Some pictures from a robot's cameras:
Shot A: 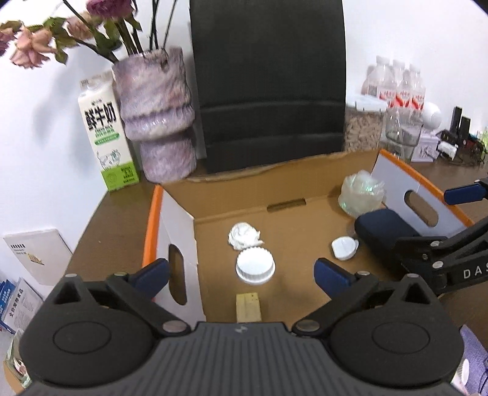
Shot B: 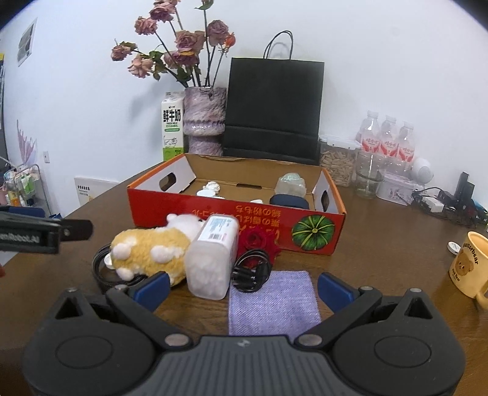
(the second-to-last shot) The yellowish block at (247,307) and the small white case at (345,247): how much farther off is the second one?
Relative to the camera, the small white case at (345,247) is deeper than the yellowish block at (247,307) by 0.043 meters.
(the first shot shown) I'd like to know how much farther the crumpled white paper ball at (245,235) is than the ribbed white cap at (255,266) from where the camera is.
The distance from the camera to the crumpled white paper ball at (245,235) minus the distance to the ribbed white cap at (255,266) comes out to 0.035 meters.
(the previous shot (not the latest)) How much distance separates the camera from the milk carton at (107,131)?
The image puts the milk carton at (107,131) at a depth of 0.354 meters.
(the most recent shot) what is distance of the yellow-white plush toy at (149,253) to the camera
Measured from the camera, the yellow-white plush toy at (149,253) is 0.219 meters away.
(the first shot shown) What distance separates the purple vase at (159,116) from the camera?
The estimated depth of the purple vase at (159,116) from the camera is 0.330 meters.
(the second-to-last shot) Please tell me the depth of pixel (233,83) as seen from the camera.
Judging by eye, pixel (233,83) is 0.328 meters from the camera.
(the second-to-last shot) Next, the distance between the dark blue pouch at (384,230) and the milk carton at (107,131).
The direct distance between the dark blue pouch at (384,230) and the milk carton at (107,131) works out to 0.465 meters.
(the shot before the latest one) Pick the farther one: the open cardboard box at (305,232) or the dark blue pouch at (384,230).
Of the pair the open cardboard box at (305,232) and the dark blue pouch at (384,230), the one farther out is the open cardboard box.
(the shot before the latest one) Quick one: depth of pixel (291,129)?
The image puts pixel (291,129) at a depth of 0.382 meters.
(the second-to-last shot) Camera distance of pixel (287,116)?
The range from the camera to pixel (287,116) is 0.367 meters.
